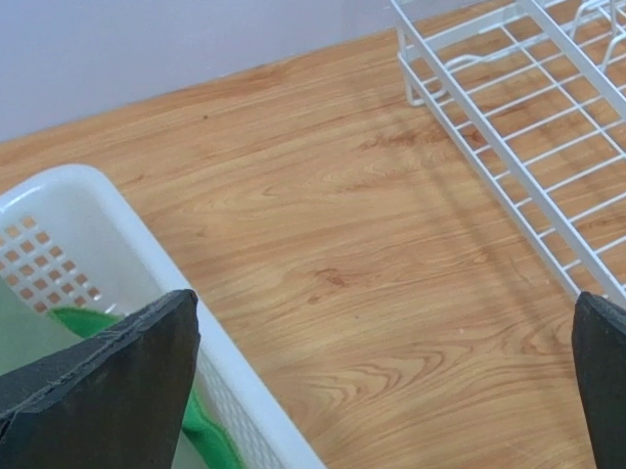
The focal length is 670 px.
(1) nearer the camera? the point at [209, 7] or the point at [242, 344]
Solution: the point at [242, 344]
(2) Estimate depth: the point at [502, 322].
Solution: approx. 0.414 m
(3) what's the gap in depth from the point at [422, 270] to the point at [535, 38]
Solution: approx. 0.088 m
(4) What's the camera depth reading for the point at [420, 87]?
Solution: approx. 0.524 m
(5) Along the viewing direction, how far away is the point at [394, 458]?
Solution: approx. 0.385 m
